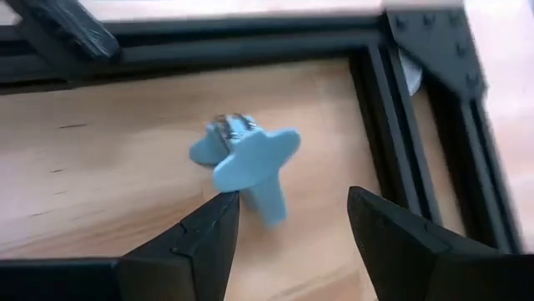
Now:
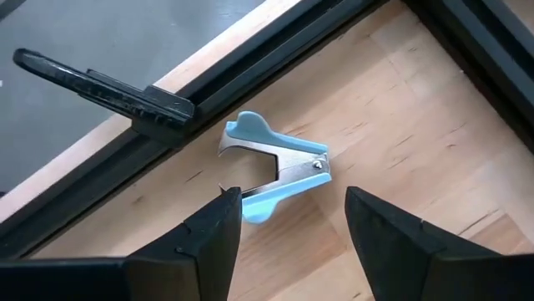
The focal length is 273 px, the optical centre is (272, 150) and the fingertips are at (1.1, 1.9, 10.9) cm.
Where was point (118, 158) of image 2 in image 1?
out of view
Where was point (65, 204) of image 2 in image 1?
out of view
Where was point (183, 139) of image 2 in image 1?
[83, 77]
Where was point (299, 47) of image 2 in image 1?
[256, 52]
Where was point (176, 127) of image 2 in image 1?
[82, 56]
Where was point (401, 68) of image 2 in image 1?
[327, 120]
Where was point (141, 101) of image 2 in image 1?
[49, 2]
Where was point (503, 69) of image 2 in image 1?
[398, 162]
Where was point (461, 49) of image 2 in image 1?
[375, 127]
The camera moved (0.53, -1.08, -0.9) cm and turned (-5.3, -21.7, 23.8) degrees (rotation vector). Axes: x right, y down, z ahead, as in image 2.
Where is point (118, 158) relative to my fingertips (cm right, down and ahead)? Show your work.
Match in image 1: out of view, so can't triangulate
Estimated depth: about 14.8 cm
Right of the camera: about -8.5 cm
Down from the camera: about 0.4 cm
Offset = (right, down, depth) - fingertips = (-8.5, 0.4, 14.8) - (1.1, 1.9, 10.9) = (-9.6, -1.5, 3.9) cm
Between the fingers? no
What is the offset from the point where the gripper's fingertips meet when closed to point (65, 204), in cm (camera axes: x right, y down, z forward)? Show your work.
Match in image 1: out of view, so can't triangulate
Estimated depth: about 15.5 cm
Right of the camera: about -12.0 cm
Down from the camera: about 3.1 cm
Offset = (right, down, depth) - fingertips = (-12.0, 3.1, 15.5) - (1.1, 1.9, 10.9) = (-13.1, 1.2, 4.6) cm
Between the fingers? no
